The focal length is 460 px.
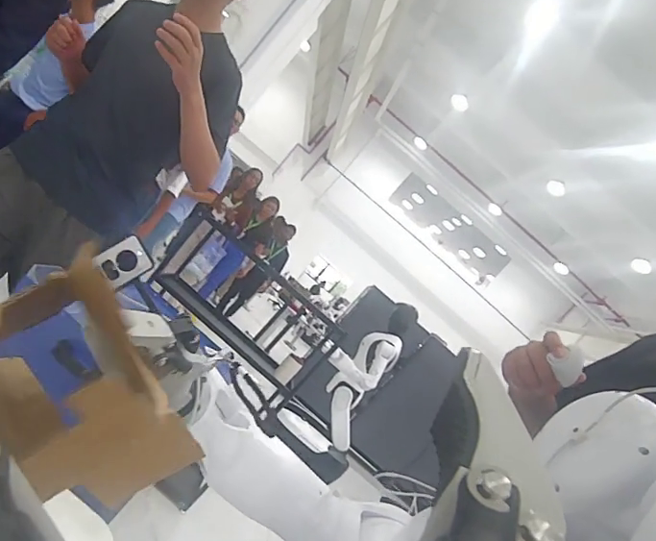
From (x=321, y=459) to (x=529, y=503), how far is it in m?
3.64

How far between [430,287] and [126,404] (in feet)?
23.01

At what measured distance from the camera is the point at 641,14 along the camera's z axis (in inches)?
182.54

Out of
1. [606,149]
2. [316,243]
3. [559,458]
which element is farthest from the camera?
[316,243]

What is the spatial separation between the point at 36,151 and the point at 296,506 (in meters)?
1.14

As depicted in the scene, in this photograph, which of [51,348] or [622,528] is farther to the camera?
[51,348]

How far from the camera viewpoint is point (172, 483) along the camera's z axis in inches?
72.90

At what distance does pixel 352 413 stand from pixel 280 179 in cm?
453.1

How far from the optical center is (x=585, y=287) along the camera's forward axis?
727.7 cm

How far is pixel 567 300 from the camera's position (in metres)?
7.26

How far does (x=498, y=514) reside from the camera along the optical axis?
78 millimetres

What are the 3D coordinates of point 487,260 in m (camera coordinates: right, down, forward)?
(2.276, -0.114, 7.245)

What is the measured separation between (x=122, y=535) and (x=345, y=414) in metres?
2.17

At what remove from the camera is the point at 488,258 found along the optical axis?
724.6cm

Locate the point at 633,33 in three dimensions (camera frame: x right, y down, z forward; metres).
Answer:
(2.731, -2.122, 4.771)

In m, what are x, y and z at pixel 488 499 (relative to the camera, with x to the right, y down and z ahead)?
(0.028, 0.040, 0.081)

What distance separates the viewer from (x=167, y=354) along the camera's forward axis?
0.29 metres

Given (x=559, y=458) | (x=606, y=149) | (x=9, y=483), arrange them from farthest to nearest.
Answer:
(x=606, y=149) > (x=559, y=458) > (x=9, y=483)

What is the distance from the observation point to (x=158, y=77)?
1.18m

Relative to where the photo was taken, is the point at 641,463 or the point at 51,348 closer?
the point at 641,463

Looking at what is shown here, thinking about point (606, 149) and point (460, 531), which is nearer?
point (460, 531)

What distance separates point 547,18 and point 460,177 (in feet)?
8.26

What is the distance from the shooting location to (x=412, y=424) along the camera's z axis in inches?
162.77
